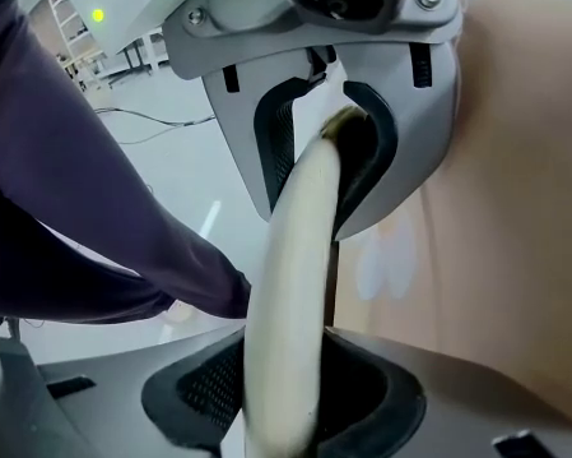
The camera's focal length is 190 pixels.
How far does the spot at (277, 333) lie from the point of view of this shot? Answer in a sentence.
The distance from the camera to the spot at (277, 333) comes out to 71 millimetres.
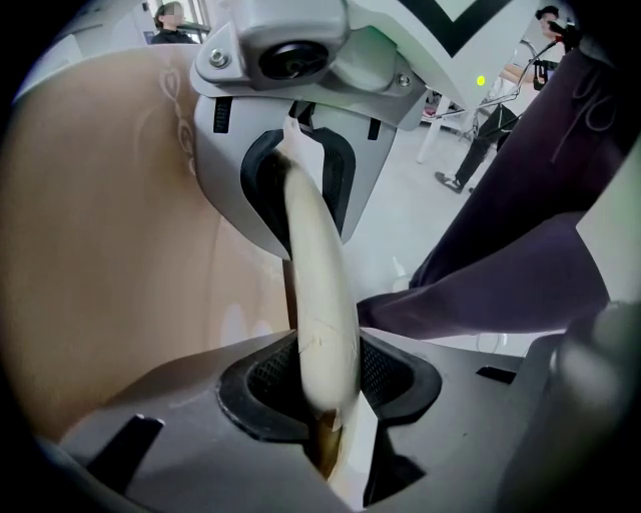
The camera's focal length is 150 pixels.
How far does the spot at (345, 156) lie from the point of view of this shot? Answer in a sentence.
The distance from the camera to the spot at (345, 156) comes out to 80 millimetres.
